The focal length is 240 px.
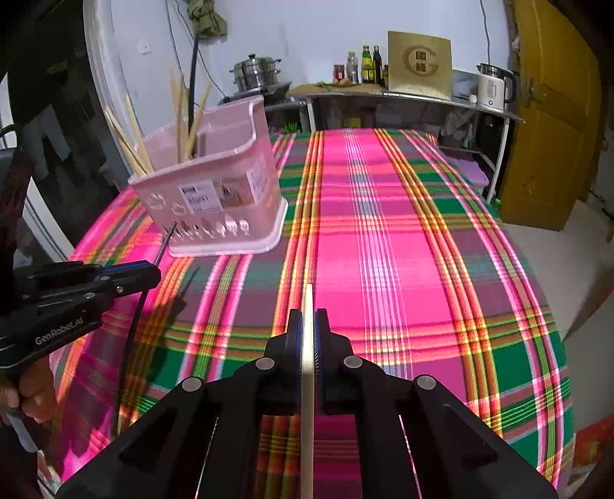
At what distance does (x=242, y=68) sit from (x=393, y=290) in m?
1.344

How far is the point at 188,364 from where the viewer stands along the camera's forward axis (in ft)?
0.536

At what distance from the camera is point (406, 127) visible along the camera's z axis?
3.831ft

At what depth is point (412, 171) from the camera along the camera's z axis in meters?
0.315

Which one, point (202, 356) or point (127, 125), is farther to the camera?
point (127, 125)

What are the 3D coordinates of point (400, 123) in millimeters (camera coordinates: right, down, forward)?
(562, -794, 1154)

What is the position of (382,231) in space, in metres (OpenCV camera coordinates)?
(0.079, -0.027, 0.233)

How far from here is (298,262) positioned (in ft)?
0.727

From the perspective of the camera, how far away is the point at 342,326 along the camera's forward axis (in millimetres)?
171

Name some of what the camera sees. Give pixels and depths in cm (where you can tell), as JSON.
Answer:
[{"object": "kettle", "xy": [493, 86]}, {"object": "plaid tablecloth", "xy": [403, 249], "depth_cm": 21.3}, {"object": "steel pot", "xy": [257, 72], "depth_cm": 95.2}, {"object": "pale wooden chopstick", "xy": [307, 367]}, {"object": "yellow door", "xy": [552, 115]}]

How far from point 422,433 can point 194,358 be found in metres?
0.176

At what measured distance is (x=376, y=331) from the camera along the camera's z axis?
0.536 feet

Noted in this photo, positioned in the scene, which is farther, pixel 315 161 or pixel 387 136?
pixel 387 136

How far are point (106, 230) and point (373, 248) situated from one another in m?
0.500

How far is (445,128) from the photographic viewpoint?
1.052 m

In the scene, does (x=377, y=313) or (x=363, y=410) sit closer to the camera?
(x=363, y=410)

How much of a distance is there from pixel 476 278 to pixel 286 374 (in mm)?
191

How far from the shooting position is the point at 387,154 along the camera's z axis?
0.367 meters
